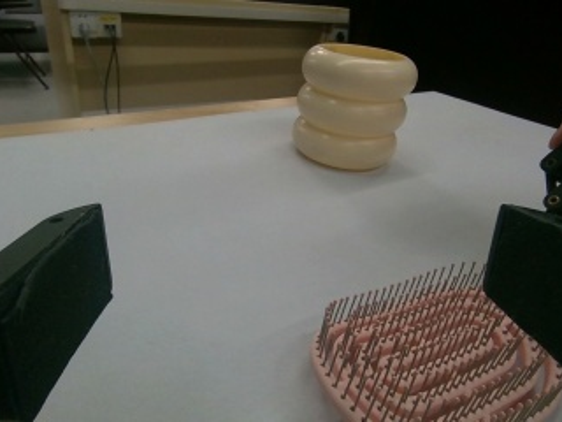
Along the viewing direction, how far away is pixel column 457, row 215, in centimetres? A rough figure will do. 32
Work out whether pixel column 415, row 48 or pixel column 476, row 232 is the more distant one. pixel column 415, row 48
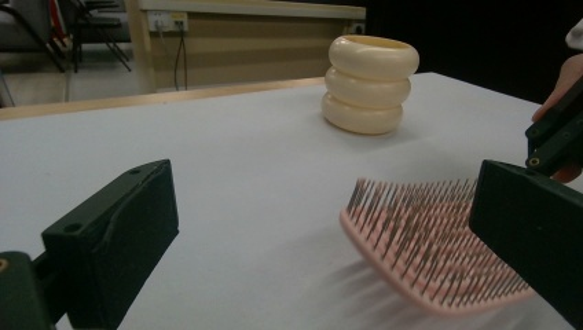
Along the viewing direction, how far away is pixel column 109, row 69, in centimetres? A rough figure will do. 281
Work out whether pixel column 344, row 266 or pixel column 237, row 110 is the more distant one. pixel column 237, row 110
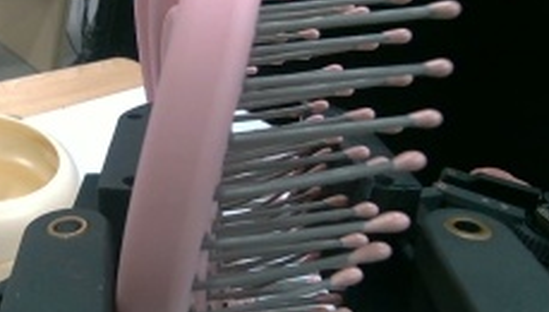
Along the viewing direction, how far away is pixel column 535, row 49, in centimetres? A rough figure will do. 111
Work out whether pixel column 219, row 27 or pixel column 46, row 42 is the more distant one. pixel column 46, row 42
